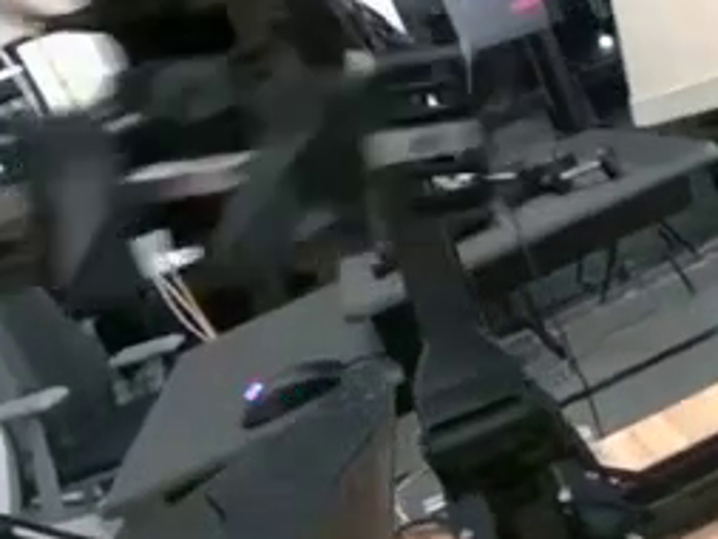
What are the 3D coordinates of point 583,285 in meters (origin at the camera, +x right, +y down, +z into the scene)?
(0.905, 0.062, 3.620)

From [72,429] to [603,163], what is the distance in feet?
7.297

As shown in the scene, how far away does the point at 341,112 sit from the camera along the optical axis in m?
0.299

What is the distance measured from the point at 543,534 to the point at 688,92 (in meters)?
0.315

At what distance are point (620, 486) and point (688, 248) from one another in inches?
121.15

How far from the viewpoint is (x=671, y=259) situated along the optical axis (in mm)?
3531

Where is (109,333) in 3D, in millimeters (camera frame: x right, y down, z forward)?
(-879, 227, 3471)

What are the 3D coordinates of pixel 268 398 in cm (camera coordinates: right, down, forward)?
(-9.8, 14.6, 107.2)

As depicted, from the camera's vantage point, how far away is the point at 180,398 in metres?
1.346

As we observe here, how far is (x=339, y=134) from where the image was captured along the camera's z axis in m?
0.296

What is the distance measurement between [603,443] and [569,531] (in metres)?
0.183

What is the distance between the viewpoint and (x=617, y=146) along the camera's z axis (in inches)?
45.25

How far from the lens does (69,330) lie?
311.4 cm

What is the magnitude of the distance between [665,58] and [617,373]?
8.768ft

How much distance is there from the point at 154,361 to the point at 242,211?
3.026 meters

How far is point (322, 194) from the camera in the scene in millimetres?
287

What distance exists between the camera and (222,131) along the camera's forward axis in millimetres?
306

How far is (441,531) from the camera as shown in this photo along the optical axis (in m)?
0.766
